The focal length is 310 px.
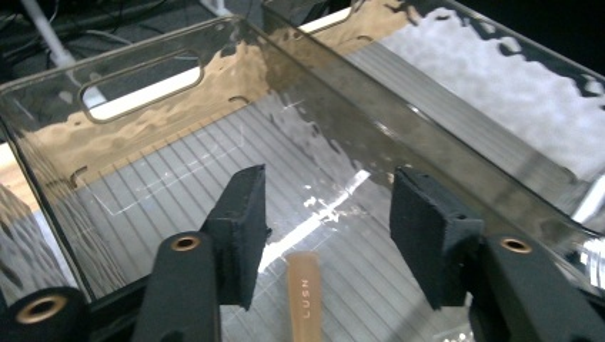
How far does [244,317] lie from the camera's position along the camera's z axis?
0.575ft

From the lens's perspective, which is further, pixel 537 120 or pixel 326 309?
pixel 537 120

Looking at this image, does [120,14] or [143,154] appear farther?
[120,14]

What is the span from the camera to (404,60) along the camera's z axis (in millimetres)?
335

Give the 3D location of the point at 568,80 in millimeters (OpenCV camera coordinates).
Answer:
(210, -70, 240)

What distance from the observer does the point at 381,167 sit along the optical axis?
20.6 cm

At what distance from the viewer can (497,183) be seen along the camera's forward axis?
0.518 ft

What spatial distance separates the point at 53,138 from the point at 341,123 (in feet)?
0.600

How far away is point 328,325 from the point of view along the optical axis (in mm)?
177

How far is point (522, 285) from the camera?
55mm

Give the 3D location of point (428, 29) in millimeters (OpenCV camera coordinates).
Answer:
(125, -138, 300)

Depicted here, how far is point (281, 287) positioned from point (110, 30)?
63.44 inches

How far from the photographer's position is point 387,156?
19.2 cm

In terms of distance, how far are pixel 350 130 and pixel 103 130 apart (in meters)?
0.169

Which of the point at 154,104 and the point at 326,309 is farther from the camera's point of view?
the point at 154,104

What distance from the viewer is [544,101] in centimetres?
25.8

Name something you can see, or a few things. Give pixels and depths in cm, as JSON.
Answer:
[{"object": "pale wooden handle", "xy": [304, 295], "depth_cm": 17.7}]
